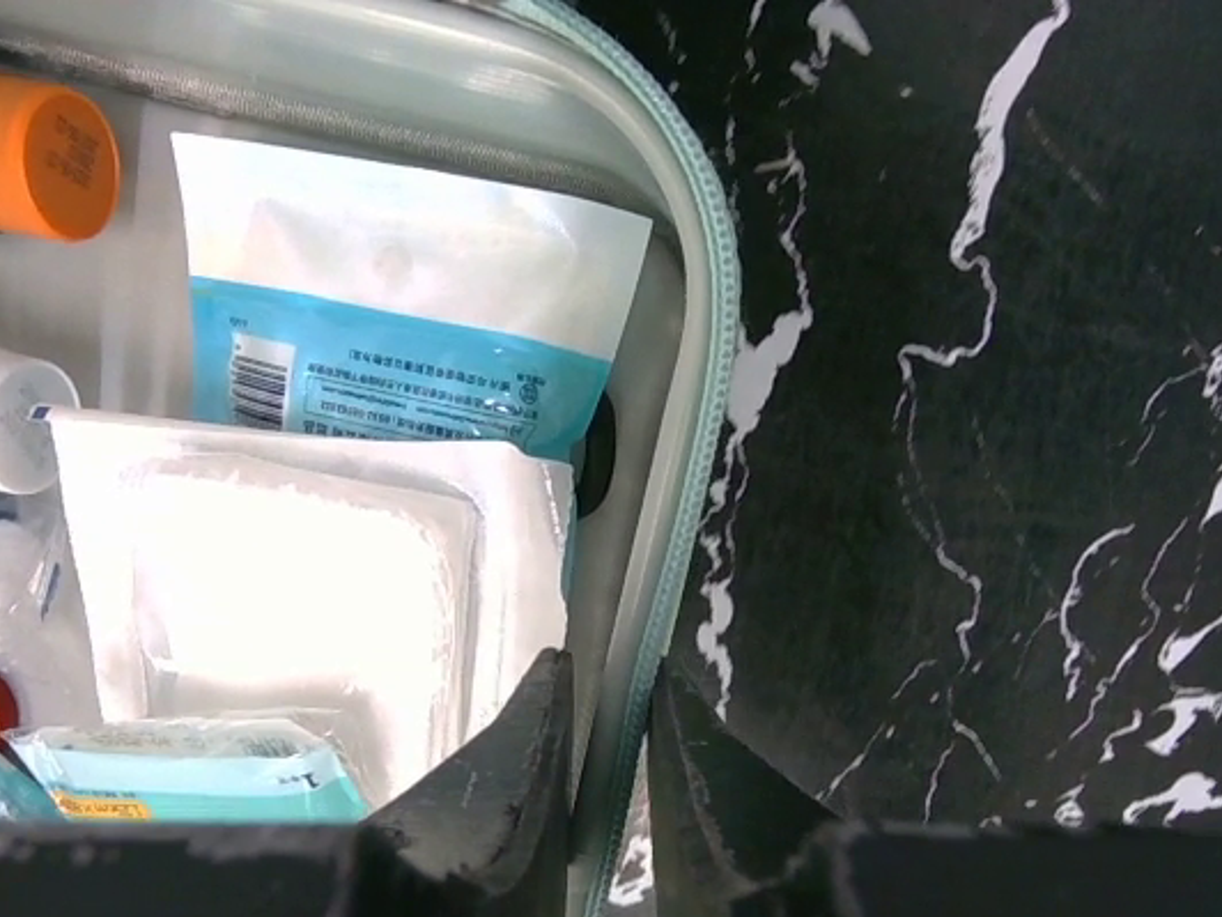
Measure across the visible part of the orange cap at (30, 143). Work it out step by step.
Actual span ≈ 2.8 cm
Edges: (18, 234), (39, 81)
Apparent span = sqrt((39 - 18)^2 + (234 - 81)^2) = 154 px
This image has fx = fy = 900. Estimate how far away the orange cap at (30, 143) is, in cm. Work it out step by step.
Distance = focal length * actual span / apparent span = 900 * 2.8 / 154 = 16.4 cm
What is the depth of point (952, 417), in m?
0.19
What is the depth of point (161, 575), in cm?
17.3
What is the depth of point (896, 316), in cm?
18.9
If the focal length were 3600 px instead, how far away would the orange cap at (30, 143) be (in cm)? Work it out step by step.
Distance = focal length * actual span / apparent span = 3600 * 2.8 / 154 = 65.5 cm
